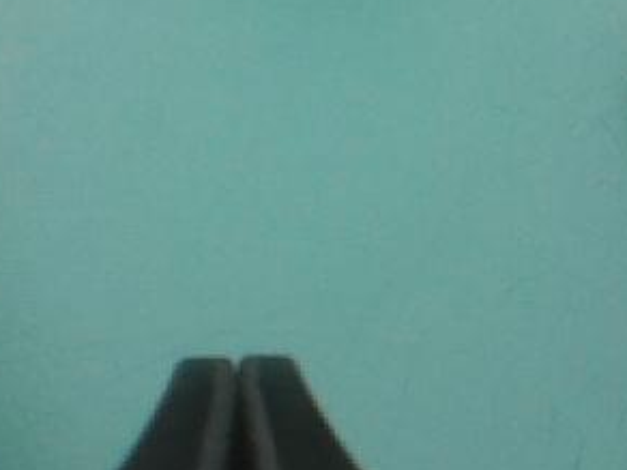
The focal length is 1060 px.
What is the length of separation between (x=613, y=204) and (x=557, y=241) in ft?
0.121

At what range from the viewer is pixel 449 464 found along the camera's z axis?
19.10 inches

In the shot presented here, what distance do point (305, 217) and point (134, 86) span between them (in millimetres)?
123

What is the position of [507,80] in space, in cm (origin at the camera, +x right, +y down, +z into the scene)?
(10.5, -8.4, 58.1)

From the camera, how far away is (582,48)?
0.592 metres

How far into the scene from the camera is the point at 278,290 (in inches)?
20.46

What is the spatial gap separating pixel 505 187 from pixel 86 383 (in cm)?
23.0

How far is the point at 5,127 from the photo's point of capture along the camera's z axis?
55.5 centimetres

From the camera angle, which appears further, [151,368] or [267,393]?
[151,368]

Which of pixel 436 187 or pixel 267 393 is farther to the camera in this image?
pixel 436 187

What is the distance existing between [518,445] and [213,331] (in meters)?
0.147

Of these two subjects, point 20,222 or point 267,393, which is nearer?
point 267,393

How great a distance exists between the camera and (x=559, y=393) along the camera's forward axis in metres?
0.502

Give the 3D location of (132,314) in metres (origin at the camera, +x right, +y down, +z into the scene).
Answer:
(-0.088, 0.038, 0.512)

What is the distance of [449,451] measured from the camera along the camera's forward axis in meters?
0.488

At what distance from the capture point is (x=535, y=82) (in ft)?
1.906

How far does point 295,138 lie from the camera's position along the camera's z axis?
56.0cm

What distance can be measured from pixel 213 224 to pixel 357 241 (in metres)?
0.073

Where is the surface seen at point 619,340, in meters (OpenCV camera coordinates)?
(0.142, 0.048, 0.515)

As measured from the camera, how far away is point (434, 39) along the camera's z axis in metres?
0.592

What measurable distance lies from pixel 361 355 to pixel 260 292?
57 mm
